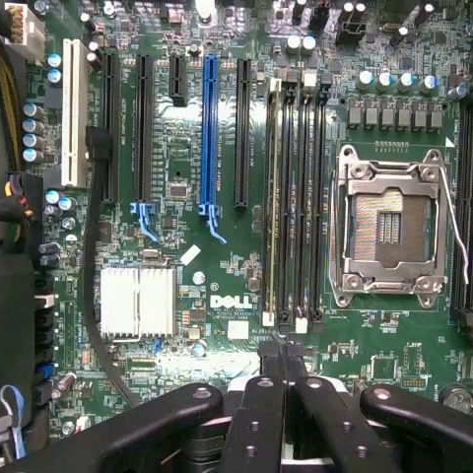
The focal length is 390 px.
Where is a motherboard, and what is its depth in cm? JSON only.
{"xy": [302, 157], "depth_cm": 24.6}
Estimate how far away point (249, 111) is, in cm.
24.5
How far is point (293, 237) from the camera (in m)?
0.247
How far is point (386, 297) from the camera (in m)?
0.254
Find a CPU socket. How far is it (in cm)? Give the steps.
Pixel: (387, 206)
Edge pixels: (386, 293), (390, 162)
Apparent size = √((390 - 386)² + (293 - 162)²) = 131 px
Physical size ≈ 8.4 cm
Distance from the camera = focal length × physical size / apparent size = 390 × 8.4 / 131 = 25.0 cm
